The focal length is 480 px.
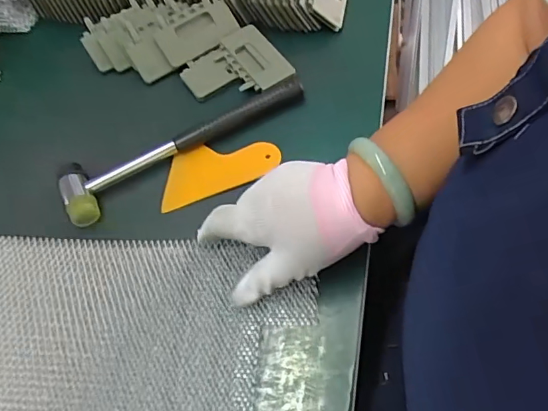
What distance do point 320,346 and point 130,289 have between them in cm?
15.4

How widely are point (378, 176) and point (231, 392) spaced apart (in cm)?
18.1

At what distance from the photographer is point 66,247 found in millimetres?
403

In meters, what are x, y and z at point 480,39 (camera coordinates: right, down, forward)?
(0.153, -0.123, 0.336)

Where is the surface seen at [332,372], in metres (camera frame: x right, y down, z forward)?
(0.041, 0.116, 0.339)

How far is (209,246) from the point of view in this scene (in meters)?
0.382

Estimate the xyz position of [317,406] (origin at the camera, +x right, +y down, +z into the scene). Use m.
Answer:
(0.030, 0.134, 0.330)

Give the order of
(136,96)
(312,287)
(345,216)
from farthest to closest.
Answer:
(136,96) > (312,287) > (345,216)

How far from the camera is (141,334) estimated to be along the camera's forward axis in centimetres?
37.2

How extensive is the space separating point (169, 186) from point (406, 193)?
213 mm

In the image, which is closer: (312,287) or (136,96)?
(312,287)

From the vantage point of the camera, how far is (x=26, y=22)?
579 mm

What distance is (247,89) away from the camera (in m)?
0.472

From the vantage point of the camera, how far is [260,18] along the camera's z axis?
50.5 centimetres

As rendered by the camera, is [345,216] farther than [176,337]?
No

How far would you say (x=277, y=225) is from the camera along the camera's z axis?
0.325m

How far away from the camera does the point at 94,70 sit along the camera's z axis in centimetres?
52.1

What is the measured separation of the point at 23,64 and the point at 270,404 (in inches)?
18.52

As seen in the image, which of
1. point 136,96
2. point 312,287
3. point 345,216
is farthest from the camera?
point 136,96

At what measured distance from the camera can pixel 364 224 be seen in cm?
32.4

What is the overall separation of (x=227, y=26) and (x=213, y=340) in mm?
322

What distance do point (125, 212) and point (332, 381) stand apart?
8.99 inches
